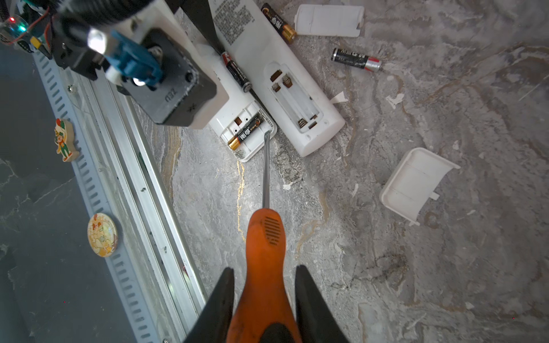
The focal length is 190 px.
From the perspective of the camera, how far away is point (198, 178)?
0.229 metres

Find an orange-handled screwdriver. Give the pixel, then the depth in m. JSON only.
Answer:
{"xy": [264, 243], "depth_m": 0.096}

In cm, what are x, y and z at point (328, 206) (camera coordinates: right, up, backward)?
(6.7, -3.5, -19.2)

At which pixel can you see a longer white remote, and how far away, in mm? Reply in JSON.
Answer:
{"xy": [267, 59], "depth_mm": 180}

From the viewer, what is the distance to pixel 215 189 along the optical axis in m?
0.224

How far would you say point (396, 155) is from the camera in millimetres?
174

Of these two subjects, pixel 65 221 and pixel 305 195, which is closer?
pixel 305 195

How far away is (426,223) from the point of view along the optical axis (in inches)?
6.71

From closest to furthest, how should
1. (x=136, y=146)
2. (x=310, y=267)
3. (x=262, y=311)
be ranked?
(x=262, y=311)
(x=310, y=267)
(x=136, y=146)

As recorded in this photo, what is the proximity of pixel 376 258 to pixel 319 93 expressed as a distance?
0.508ft

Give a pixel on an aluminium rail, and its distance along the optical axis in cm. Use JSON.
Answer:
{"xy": [133, 178], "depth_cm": 25.6}

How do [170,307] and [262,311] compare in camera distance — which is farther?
[170,307]

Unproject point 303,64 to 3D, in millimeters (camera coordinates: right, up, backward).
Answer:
(41, 98, -191)

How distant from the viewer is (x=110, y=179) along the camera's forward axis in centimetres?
26.2

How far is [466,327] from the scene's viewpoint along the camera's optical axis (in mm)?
167

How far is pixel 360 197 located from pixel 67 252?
1.375ft

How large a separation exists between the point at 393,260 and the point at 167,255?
25.8cm

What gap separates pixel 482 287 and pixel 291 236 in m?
0.164

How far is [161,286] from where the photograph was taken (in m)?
0.254

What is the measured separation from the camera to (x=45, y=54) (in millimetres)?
272
